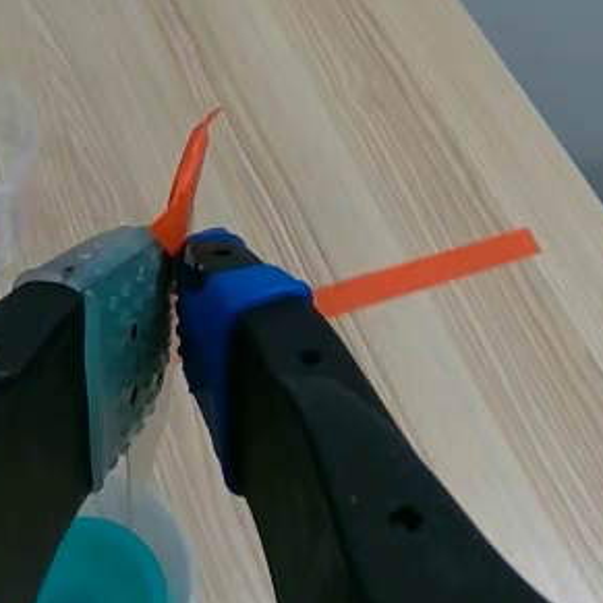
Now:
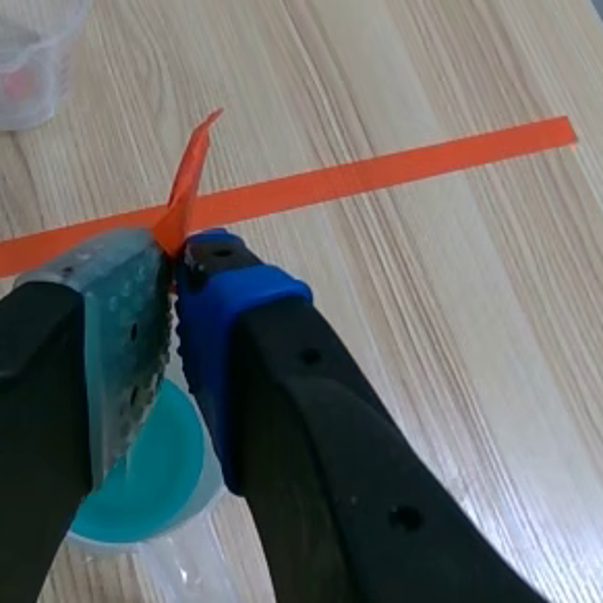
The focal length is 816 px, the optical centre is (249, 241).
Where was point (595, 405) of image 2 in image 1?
[587, 525]
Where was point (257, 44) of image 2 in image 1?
[212, 180]
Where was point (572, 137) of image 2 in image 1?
[535, 249]
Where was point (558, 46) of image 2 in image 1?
[511, 161]
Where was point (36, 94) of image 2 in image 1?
out of view
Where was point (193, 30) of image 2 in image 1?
[148, 171]
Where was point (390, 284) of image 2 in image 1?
hidden
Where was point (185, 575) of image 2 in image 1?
out of view
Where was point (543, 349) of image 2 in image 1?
[526, 469]
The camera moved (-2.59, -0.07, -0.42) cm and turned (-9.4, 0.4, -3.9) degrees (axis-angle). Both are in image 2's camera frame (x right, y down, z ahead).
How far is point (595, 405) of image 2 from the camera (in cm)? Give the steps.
Same point in image 1: (587, 525)
Lens distortion: small
With the camera's turn undone = (587, 525) rotated by (9.4, -0.4, 3.9) degrees = (551, 402)
Parallax in x = 551 - 595 = -44 px
Pixels from centre = 551 - 249 = 302 px
Depth = (focal length * move right - pixels from centre * move ahead) / parallax = (816 * (-2.59) - 302 * (-0.42)) / (-44) = (-2113.44 - (-126.84)) / (-44) = -1986.6 / (-44) = 45.1 cm
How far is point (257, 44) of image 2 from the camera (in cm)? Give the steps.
Same point in image 1: (212, 180)
Lens distortion: small
With the camera's turn undone = (212, 180) rotated by (9.4, -0.4, 3.9) degrees = (214, 40)
Parallax in x = 214 - 257 = -43 px
Pixels from centre = 214 - 249 = -35 px
Depth = (focal length * move right - pixels from centre * move ahead) / parallax = (816 * (-2.59) - (-35) * (-0.42)) / (-43) = (-2113.44 - 14.7) / (-43) = -2128.14 / (-43) = 49.5 cm
